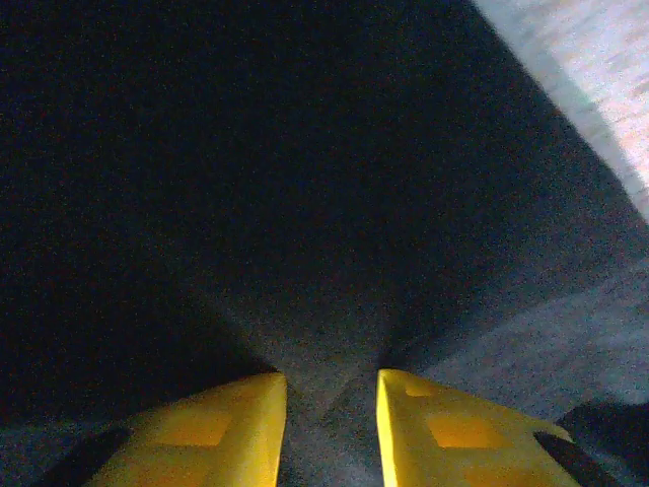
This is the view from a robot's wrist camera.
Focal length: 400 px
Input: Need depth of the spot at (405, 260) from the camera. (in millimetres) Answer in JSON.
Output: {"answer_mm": 79}
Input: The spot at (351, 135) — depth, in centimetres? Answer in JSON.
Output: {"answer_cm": 6.3}
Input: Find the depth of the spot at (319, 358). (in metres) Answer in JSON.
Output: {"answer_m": 0.088}
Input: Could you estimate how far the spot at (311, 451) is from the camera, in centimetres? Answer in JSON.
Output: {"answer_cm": 10.5}
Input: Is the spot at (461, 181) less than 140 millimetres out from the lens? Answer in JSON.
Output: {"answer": true}
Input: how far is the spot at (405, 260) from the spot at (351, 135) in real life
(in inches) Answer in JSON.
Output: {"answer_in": 1.1}
